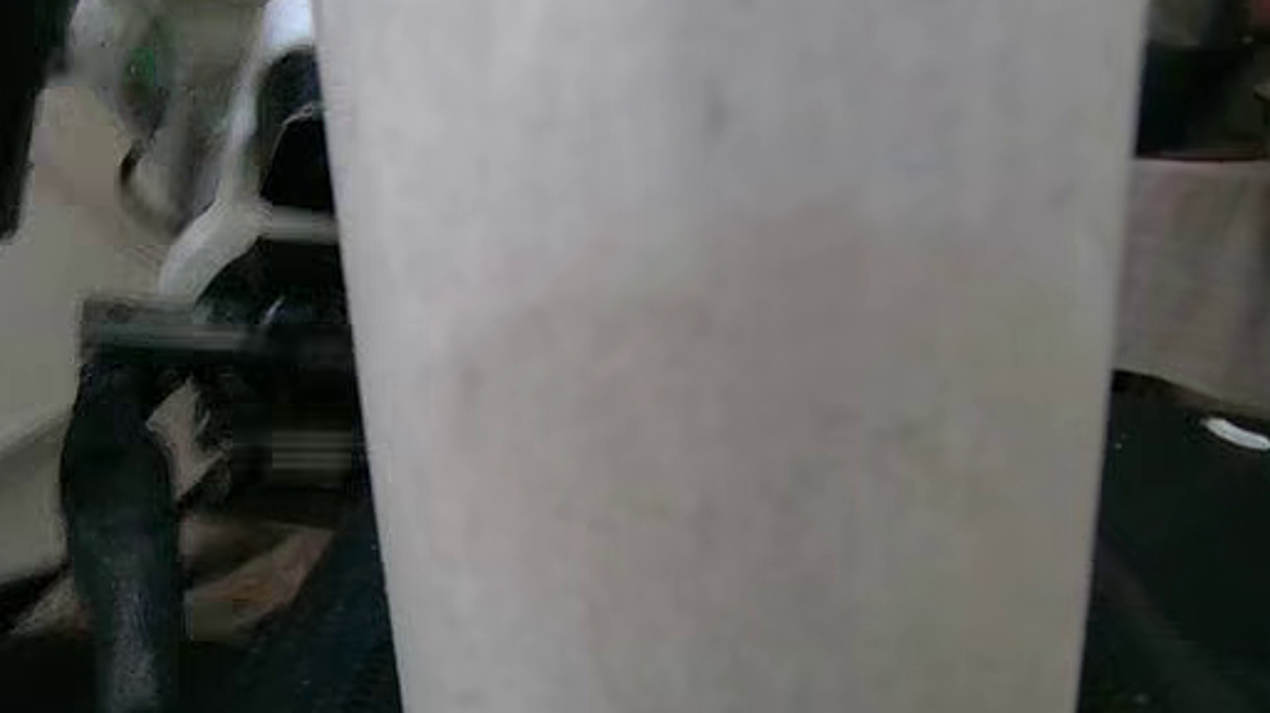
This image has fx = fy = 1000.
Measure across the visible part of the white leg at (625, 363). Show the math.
True span ~ 4.2 cm
Edge pixels: (357, 363), (1110, 363)
Span in the image = 1110 - 357 = 753 px
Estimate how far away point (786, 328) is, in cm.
4.9
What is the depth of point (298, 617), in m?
0.068
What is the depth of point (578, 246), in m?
0.049
